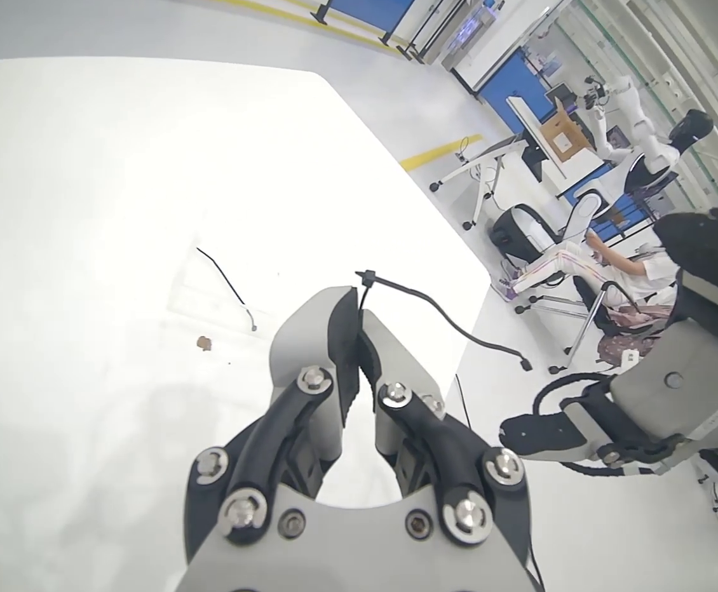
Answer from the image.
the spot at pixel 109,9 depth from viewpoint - 52.1 in.
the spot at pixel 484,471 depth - 2.7 in.
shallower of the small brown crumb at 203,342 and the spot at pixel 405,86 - The small brown crumb at 203,342.
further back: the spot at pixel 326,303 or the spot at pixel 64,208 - The spot at pixel 64,208.
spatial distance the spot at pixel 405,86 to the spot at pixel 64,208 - 154.3 in.
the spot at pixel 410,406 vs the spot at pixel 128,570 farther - The spot at pixel 128,570.
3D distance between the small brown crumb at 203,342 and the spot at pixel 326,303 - 8.1 in.
